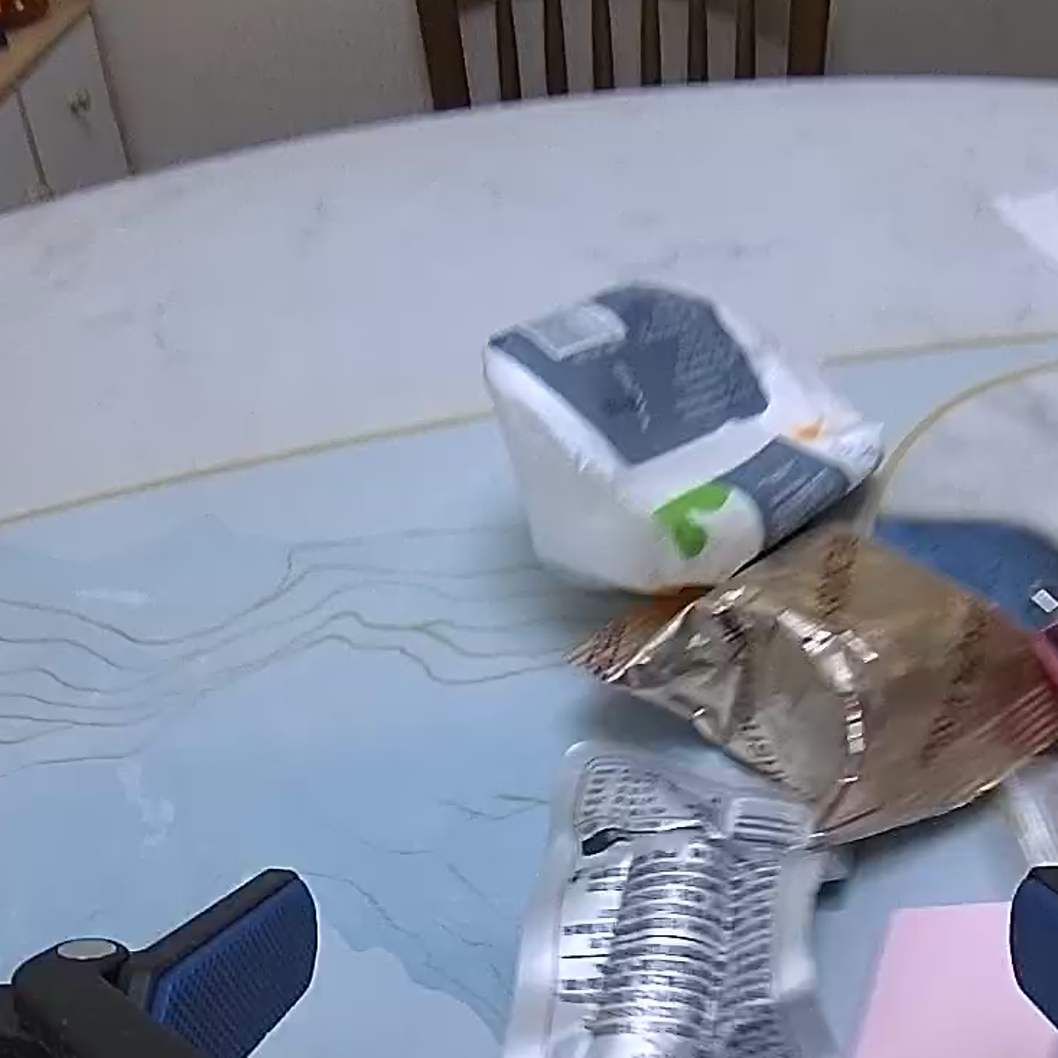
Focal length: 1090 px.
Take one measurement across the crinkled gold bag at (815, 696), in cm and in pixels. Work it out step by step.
True span ≈ 6.2 cm
Edges: (761, 772), (913, 562)
Apparent span = √((913 - 761)² + (772 - 562)²) = 259 px
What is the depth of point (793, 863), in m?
0.221
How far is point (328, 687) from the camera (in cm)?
27.6
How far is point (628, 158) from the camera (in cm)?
50.8
